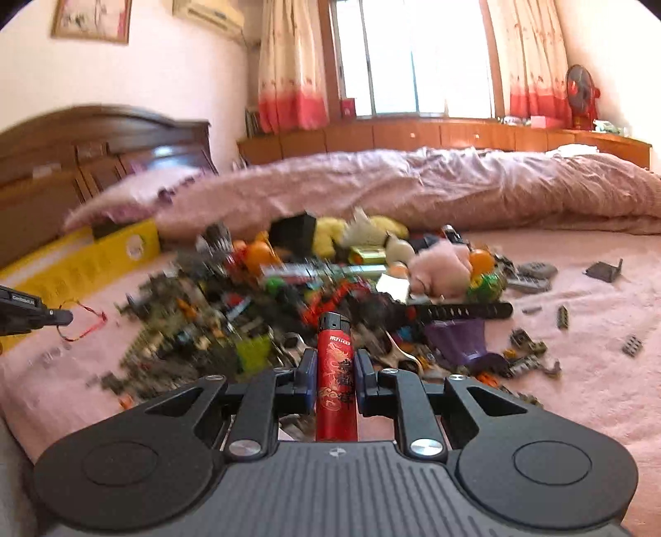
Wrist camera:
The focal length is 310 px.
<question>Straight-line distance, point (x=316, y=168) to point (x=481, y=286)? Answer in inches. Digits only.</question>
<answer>21.3</answer>
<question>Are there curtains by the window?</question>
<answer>Yes, on both sides.</answer>
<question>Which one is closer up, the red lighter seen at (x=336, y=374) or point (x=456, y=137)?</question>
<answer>red lighter seen at (x=336, y=374)</answer>
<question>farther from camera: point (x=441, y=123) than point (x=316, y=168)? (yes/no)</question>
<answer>Yes.</answer>
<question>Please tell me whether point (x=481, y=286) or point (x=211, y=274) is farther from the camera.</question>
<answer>point (x=211, y=274)</answer>
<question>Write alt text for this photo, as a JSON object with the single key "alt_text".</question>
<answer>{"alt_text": "A dark gripper in the foreground of a bedroom, with a heap of small toys and assorted items on a pink bed beneath a bright window."}</answer>
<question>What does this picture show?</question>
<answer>A gripper with dark jaws is closed around a red cylindrical object in front of a bed with pink bedding and a big pile of small toys and odds and ends.</answer>
